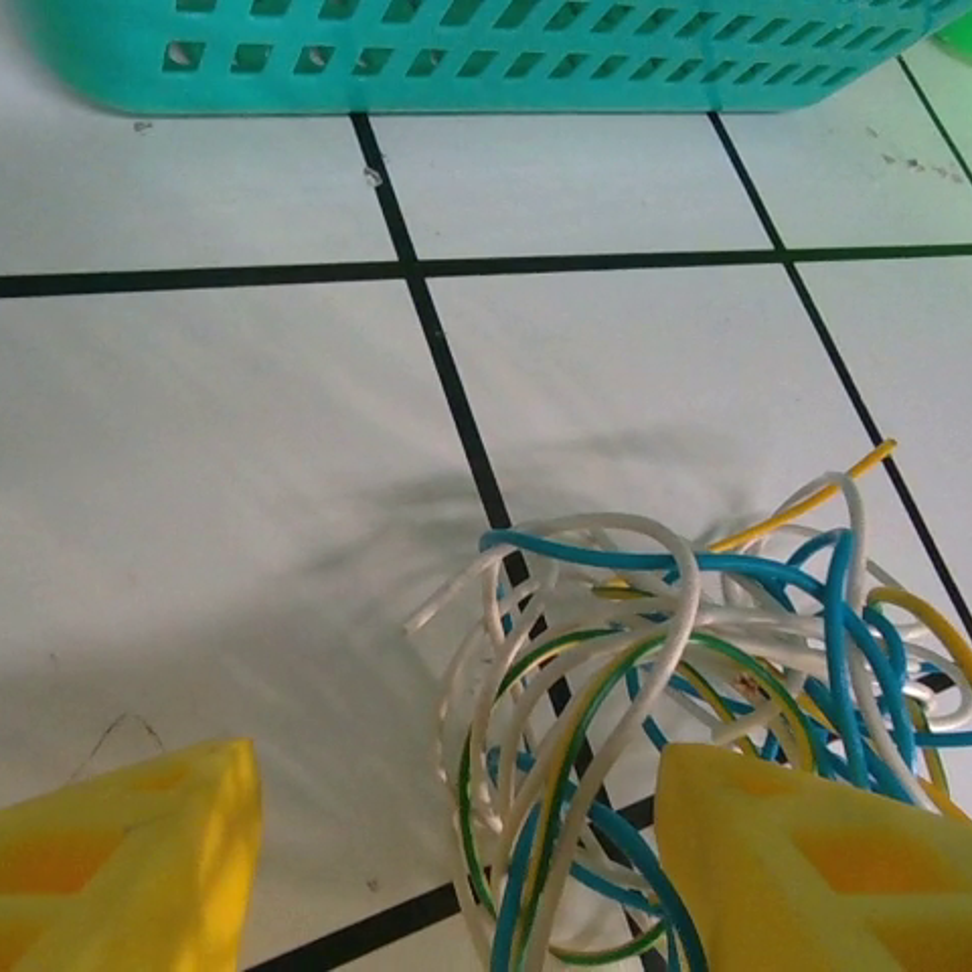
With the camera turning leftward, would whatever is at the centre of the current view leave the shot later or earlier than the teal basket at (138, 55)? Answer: Earlier
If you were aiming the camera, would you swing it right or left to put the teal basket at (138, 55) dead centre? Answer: Left
